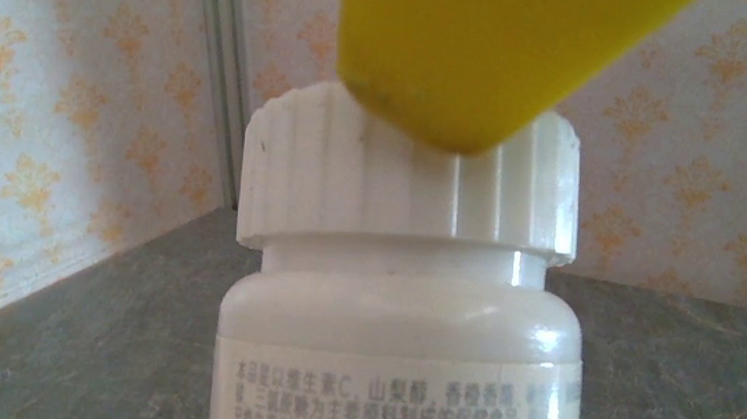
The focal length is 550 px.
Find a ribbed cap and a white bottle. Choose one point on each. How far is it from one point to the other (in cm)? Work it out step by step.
Ribbed cap: at (329, 169), depth ≈ 5.8 cm
White bottle: at (397, 387), depth ≈ 5.2 cm
Offset in the image plane ≈ 2.3 cm
Depth offset = 5.8 - 5.2 = 0.6 cm
Distance = sqrt(offset in the image plane^2 + depth offset^2) = sqrt(2.3^2 + 0.6^2) = 2.4 cm
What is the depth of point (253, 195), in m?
0.07
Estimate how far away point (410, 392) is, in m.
0.05
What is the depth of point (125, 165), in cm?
59.3
